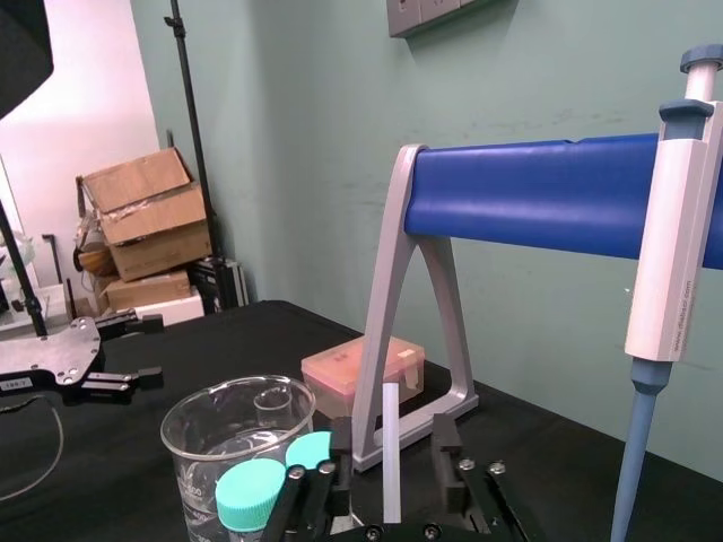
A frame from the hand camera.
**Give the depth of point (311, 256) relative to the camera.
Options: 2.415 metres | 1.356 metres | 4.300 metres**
1.356 metres

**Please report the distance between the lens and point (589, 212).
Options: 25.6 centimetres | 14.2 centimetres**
25.6 centimetres

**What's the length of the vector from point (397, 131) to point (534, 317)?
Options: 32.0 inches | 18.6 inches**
18.6 inches

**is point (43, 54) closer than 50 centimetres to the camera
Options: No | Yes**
No

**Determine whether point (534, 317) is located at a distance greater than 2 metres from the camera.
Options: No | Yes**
No

